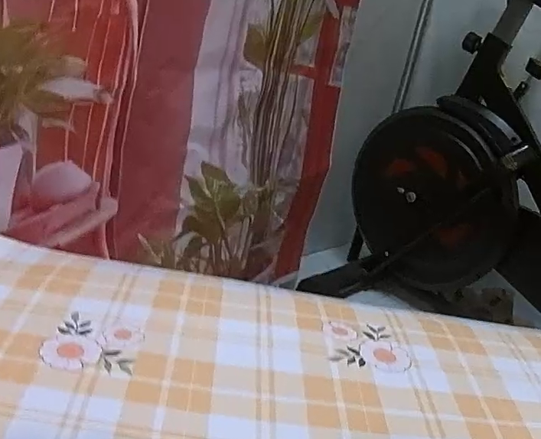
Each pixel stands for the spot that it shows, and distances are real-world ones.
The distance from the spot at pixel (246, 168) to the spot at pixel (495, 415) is 58.5 centimeters.
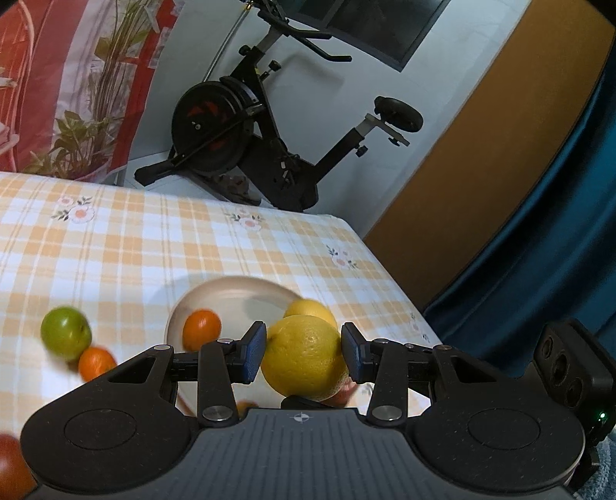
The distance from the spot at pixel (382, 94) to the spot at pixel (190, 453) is 142.3 centimeters.
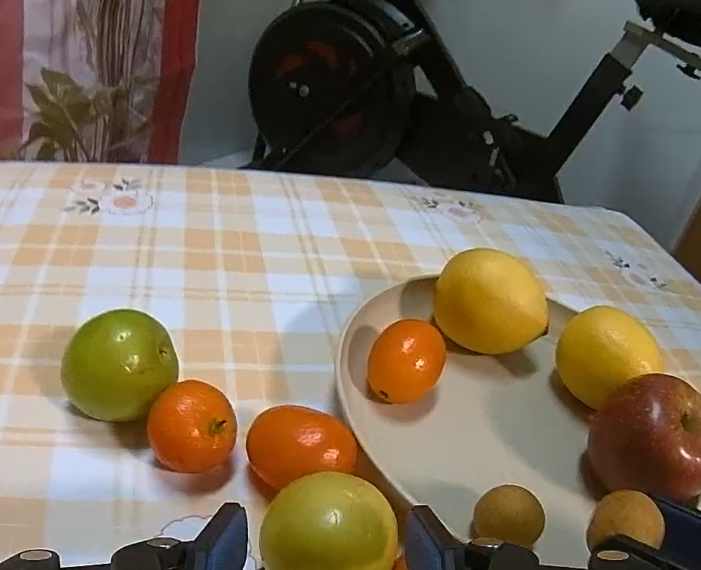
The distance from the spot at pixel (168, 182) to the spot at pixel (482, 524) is 33.1 centimeters.
